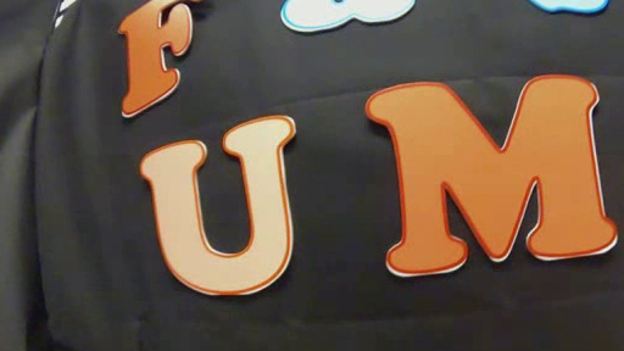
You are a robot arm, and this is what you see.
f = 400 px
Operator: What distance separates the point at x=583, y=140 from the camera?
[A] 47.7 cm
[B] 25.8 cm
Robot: A
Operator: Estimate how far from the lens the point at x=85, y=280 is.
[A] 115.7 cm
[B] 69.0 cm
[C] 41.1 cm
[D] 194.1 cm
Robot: B
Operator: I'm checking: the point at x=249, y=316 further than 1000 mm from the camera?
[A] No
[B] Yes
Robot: A
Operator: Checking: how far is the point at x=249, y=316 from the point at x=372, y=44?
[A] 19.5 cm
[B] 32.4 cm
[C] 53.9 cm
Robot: C
